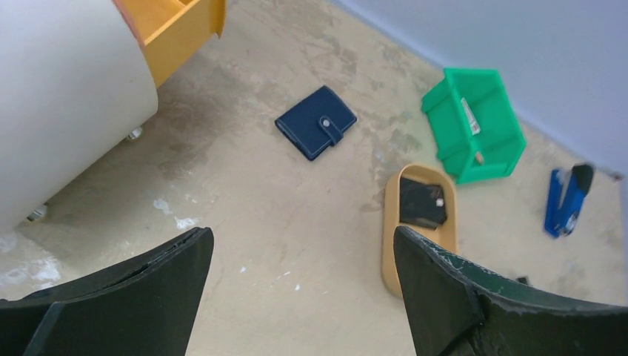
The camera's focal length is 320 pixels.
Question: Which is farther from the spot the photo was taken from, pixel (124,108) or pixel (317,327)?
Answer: pixel (317,327)

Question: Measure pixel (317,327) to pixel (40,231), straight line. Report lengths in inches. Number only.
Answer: 13

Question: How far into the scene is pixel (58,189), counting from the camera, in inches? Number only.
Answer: 11

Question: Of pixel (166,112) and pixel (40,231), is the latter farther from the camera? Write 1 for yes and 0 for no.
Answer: 0

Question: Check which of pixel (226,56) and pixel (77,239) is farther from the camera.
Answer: pixel (226,56)

